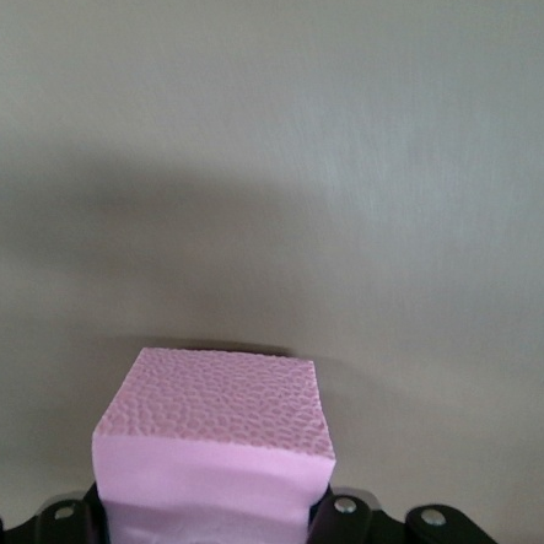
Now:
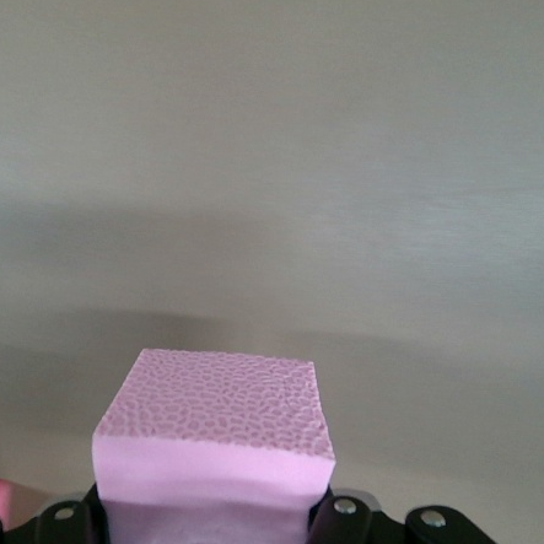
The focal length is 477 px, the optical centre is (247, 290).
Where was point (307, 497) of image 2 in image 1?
moved
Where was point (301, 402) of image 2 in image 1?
moved
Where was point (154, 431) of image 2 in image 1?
moved
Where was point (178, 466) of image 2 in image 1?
moved
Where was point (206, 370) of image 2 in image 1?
moved
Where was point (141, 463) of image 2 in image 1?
moved
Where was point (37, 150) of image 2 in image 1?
out of view
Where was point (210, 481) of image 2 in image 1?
moved
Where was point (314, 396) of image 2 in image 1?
moved
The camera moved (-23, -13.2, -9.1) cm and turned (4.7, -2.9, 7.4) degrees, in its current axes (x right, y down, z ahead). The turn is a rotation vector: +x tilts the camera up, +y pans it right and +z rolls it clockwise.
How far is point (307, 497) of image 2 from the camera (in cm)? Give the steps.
Same point in image 1: it moved, so can't triangulate
Estimated depth: about 12.2 cm
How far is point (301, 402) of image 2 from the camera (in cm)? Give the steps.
Same point in image 1: it moved, so can't triangulate
Estimated depth: about 14.0 cm
